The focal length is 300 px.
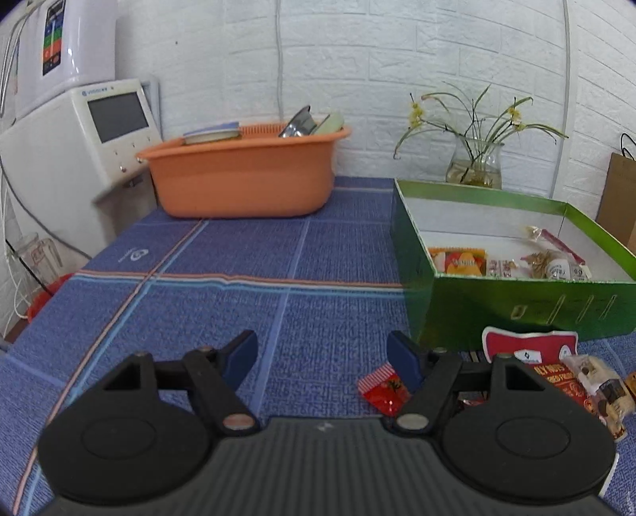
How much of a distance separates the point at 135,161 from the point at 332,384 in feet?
1.831

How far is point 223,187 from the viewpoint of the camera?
1.229ft

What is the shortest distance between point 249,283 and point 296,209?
0.159 meters

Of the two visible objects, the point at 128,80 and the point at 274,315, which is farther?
the point at 128,80

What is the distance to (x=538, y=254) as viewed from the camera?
0.266 m

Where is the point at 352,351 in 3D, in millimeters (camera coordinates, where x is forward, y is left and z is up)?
(210, -18, -64)

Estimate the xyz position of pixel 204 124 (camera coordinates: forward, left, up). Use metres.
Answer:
(0.568, 0.273, 0.311)

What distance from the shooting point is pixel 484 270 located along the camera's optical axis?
9.51 inches

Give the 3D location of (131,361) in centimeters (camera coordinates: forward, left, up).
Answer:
(7.8, 6.5, -3.2)

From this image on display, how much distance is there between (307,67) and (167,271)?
46.9cm

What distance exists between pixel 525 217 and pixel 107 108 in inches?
29.08

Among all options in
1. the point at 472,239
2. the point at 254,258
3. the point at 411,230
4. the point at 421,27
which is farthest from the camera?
the point at 421,27

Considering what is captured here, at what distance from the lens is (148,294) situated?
0.262 m

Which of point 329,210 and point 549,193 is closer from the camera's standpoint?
point 329,210

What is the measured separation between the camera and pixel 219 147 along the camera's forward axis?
32.3 centimetres

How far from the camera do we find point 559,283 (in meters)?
0.162

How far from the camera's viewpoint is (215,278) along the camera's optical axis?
0.944 ft

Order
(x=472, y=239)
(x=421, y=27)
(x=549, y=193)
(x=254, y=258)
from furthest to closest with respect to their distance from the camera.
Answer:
(x=549, y=193) → (x=421, y=27) → (x=472, y=239) → (x=254, y=258)

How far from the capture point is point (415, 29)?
432 millimetres

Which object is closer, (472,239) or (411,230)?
(411,230)

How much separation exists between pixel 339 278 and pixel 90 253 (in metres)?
0.559

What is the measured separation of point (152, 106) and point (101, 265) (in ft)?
1.419

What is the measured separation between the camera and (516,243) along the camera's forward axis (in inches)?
13.85
